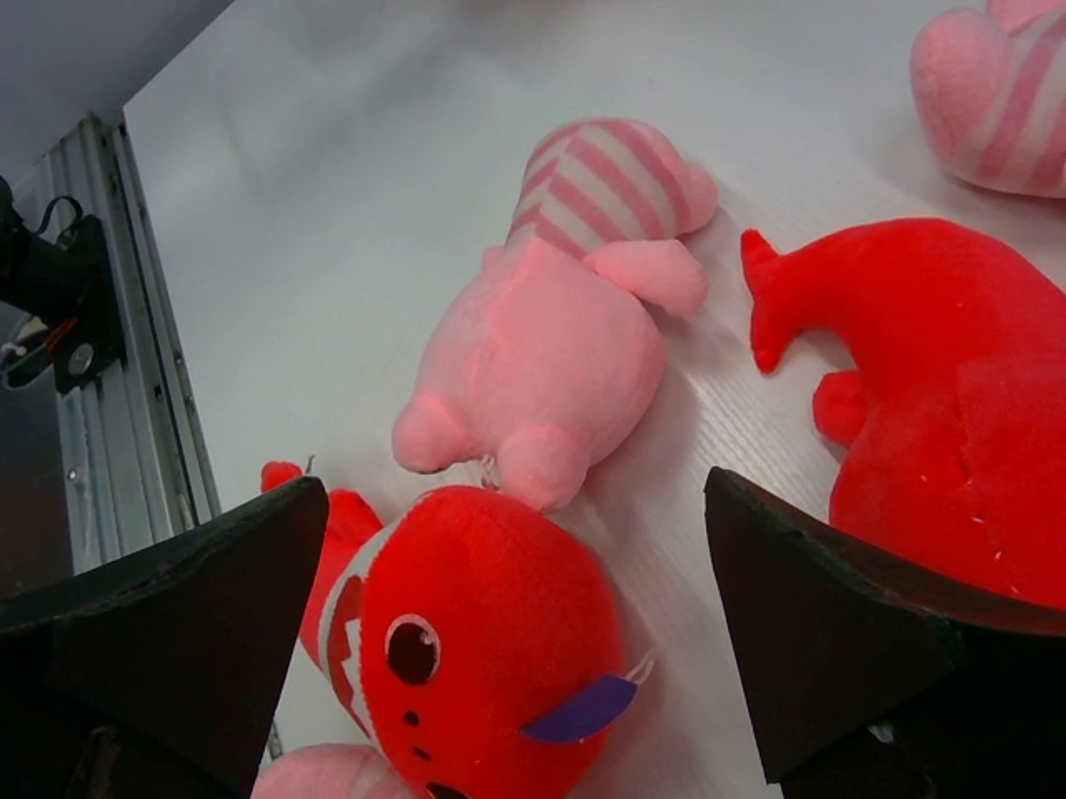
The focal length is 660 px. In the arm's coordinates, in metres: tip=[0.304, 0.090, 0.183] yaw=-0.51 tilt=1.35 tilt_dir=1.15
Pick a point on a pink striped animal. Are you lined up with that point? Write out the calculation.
Pink striped animal: at (986, 70)
Going straight down, the gripper lands at: (669, 602)
Offset right in the image ≈ 0.153 m
Offset up in the image ≈ 0.166 m
Image right, in the arm's axes = (cos(yaw), sin(yaw)) = (cos(-0.51), sin(-0.51)) = (0.873, -0.488)
Image up, in the arm's axes = (-sin(yaw), cos(yaw)) = (0.488, 0.873)
Move = offset right * image right + offset up * image up = 0.153 * (0.873, -0.488) + 0.166 * (0.488, 0.873) = (0.215, 0.070) m
Target = tip + move = (0.304, 0.090) + (0.215, 0.070) = (0.519, 0.160) m
Length of the move = sqrt(0.215^2 + 0.070^2) = 0.226 m
Lined up (within 0.02 m)? 0.226 >= 0.02, so no
